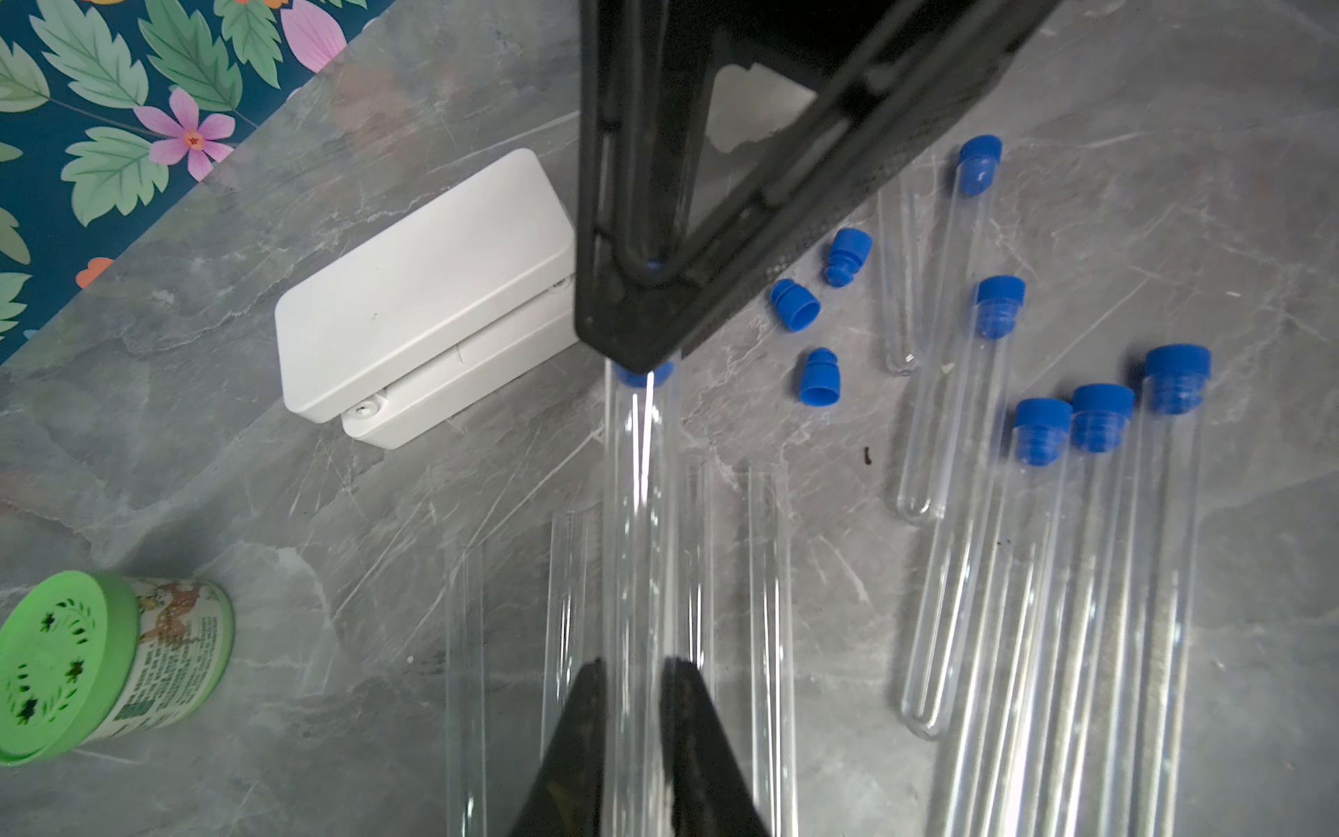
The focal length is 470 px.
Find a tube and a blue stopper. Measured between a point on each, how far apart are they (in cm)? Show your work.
Tube: pixel (923, 486), depth ~ 17.8 cm
Blue stopper: pixel (820, 381), depth ~ 18.6 cm
Offset across the image ~ 5.3 cm
Depth offset = 18.6 - 17.8 = 0.8 cm
Straight-line distance = sqrt(offset across the image**2 + depth offset**2) = sqrt(5.3**2 + 0.8**2) = 5.4 cm
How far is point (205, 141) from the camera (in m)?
0.369
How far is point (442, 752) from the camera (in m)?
0.191
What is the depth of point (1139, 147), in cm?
19.7
